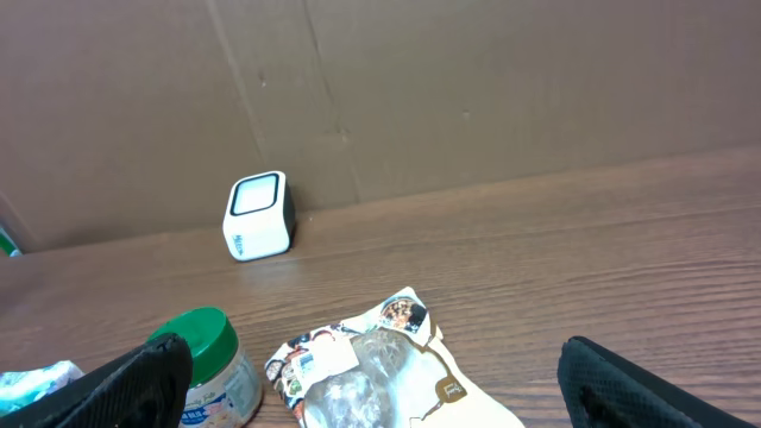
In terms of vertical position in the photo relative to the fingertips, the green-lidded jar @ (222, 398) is further down.
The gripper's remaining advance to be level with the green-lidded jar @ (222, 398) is 12.8 centimeters.
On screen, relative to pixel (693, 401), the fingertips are higher.
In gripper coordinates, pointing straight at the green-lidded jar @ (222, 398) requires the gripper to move down.
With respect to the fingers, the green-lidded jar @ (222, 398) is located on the left.
